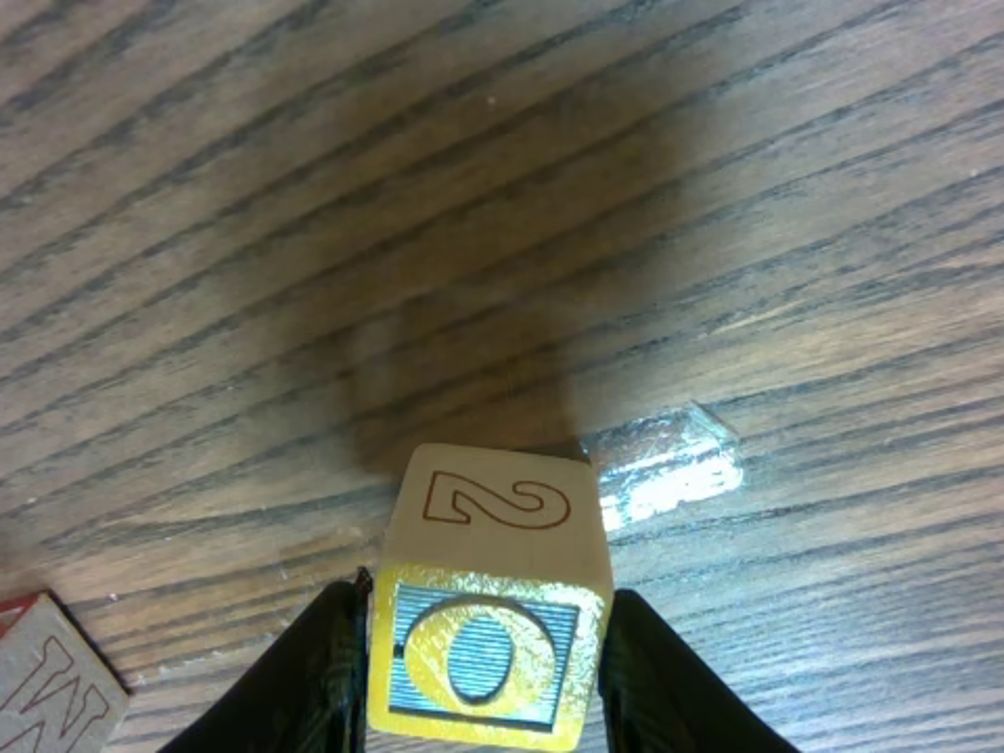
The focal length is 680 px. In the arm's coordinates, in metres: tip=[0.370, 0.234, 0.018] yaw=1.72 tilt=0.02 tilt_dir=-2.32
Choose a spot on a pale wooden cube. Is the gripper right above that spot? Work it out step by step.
Pale wooden cube: at (494, 578)
Spot straight below the gripper: (498, 622)
Offset right in the image ≈ 0.000 m
Offset up in the image ≈ 0.012 m
Image right, in the arm's axes = (cos(yaw), sin(yaw)) = (cos(1.72), sin(1.72)) = (-0.149, 0.989)
Image up, in the arm's axes = (-sin(yaw), cos(yaw)) = (-0.989, -0.149)
Move = offset right × image right + offset up × image up = 0.000 × (-0.149, 0.989) + 0.012 × (-0.989, -0.149) = (-0.012, -0.002) m
Target = tip + move = (0.370, 0.234) + (-0.012, -0.002) = (0.358, 0.232) m
Length of the move = √((-0.012)² + (-0.002)²) = 0.012 m
Lined up (within 0.02 m)? 0.012 < 0.02, so yes
